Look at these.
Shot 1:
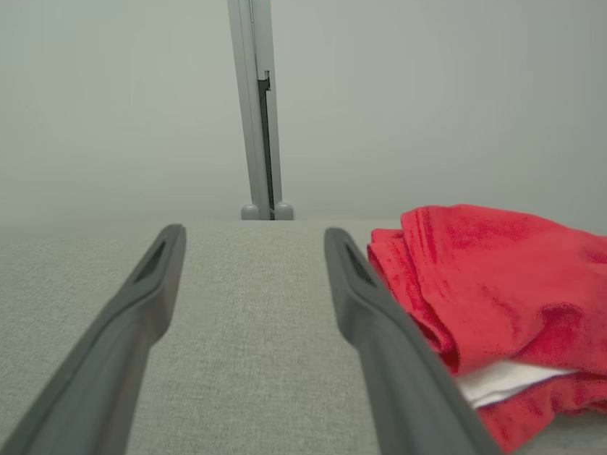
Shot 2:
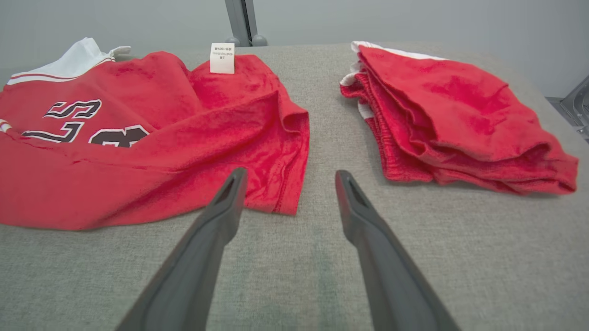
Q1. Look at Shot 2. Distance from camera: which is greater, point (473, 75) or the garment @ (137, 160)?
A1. point (473, 75)

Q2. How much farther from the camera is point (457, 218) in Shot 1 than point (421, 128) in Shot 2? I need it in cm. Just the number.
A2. 11

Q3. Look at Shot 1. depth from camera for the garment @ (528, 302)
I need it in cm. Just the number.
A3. 19

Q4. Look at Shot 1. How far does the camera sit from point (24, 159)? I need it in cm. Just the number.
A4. 71

